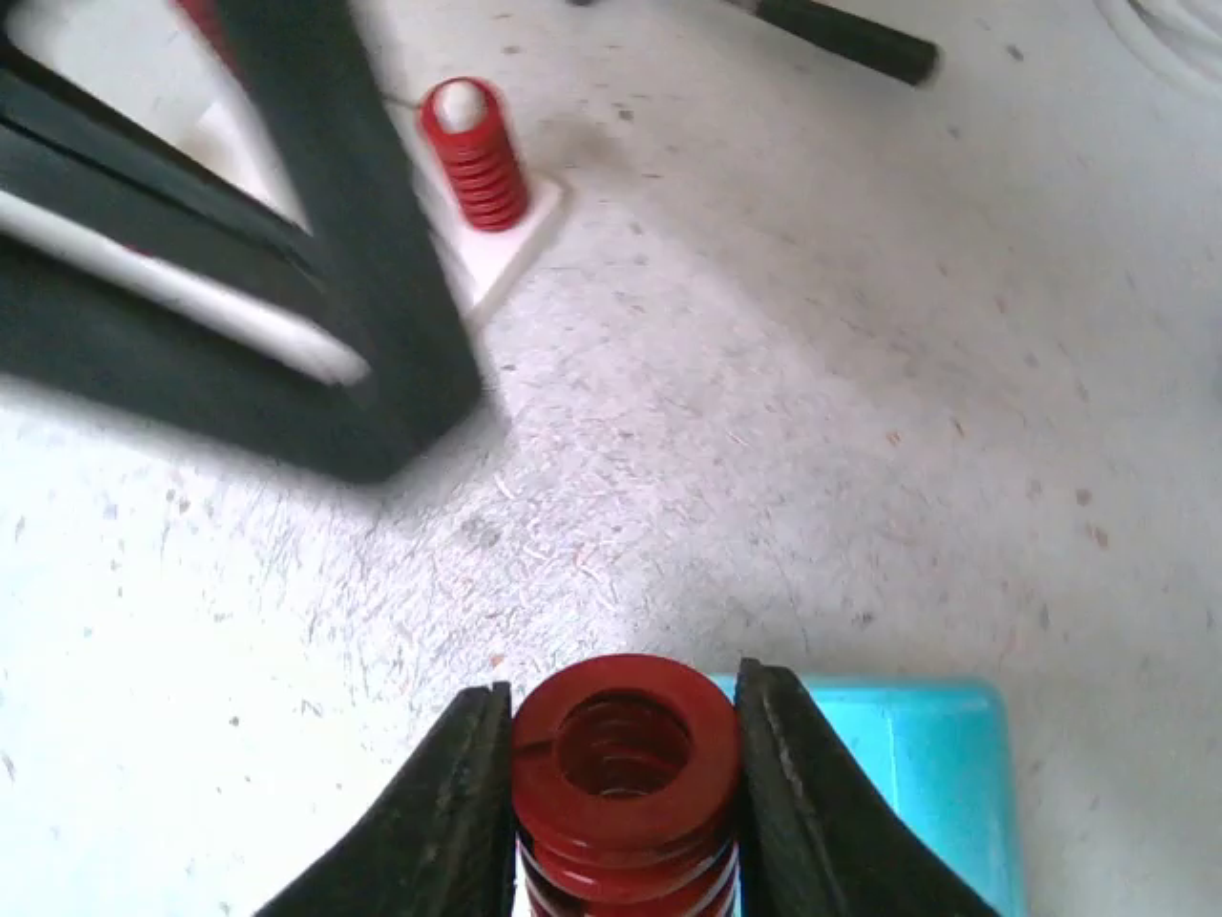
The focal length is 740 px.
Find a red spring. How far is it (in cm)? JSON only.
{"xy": [625, 740], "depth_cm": 9.8}
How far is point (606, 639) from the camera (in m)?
0.260
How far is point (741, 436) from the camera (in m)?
0.276
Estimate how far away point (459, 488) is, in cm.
27.7
